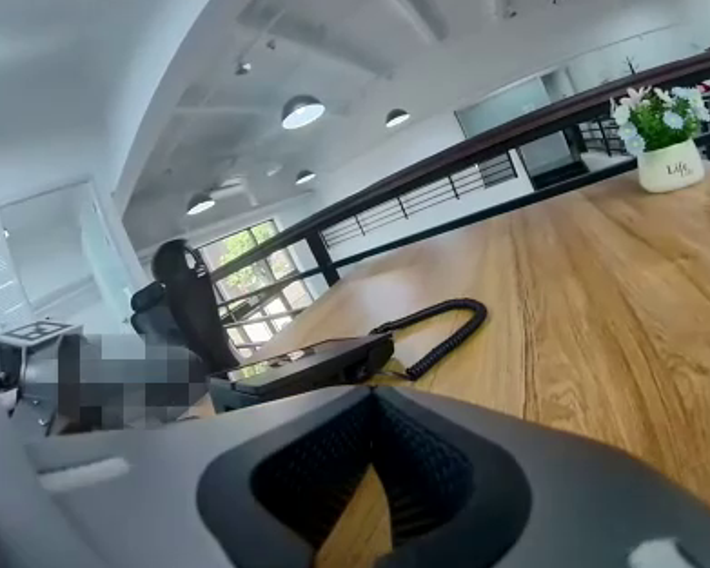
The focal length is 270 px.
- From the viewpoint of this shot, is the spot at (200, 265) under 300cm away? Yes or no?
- Yes
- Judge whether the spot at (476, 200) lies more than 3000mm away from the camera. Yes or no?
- Yes
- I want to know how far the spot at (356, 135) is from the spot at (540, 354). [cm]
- 613.0cm
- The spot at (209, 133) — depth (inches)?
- 147.5in
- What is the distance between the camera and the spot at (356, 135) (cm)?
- 540.4cm
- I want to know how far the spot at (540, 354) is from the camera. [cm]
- 21.8cm
